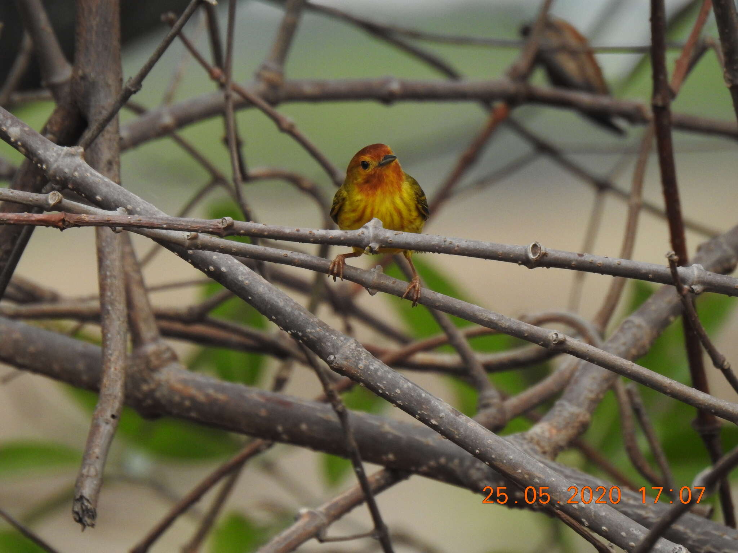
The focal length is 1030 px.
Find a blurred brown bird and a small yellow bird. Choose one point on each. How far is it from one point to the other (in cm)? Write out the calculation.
Blurred brown bird: at (570, 63), depth ≈ 69.9 cm
Small yellow bird: at (380, 203), depth ≈ 47.1 cm
Difference across the image ≈ 17.2 cm
Depth difference = 69.9 - 47.1 = 22.8 cm
Straight-line distance = sqrt(difference across the image^2 + depth difference^2) = sqrt(17.2^2 + 22.8^2) = 28.6 cm
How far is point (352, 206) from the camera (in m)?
0.481
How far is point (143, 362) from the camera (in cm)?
43.9
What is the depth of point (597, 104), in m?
0.638
